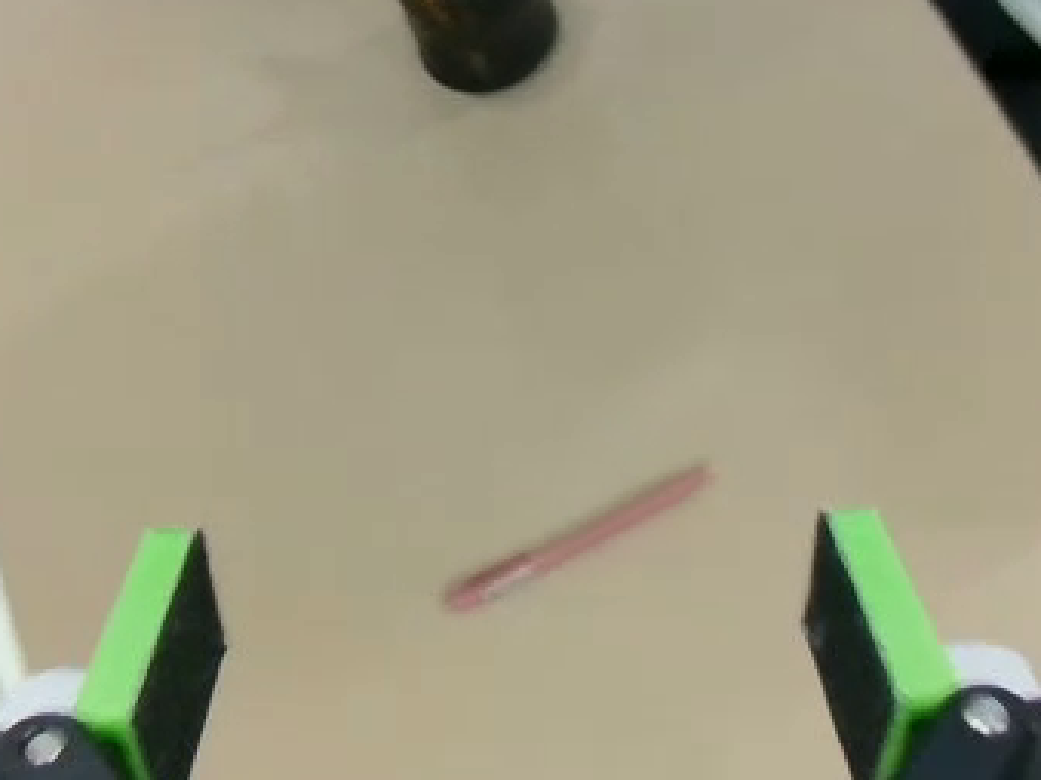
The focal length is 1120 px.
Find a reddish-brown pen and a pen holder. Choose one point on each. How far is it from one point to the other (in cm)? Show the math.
Reddish-brown pen: pixel (532, 563), depth ≈ 51.4 cm
Pen holder: pixel (483, 32), depth ≈ 56.3 cm
Difference across the image ≈ 26.0 cm
Depth difference = 56.3 - 51.4 = 4.9 cm
Straight-line distance = √(difference across the image² + depth difference²) = √(26.0² + 4.9²) = 26.5 cm
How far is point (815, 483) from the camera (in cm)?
50.9
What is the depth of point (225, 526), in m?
0.548
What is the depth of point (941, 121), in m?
0.566
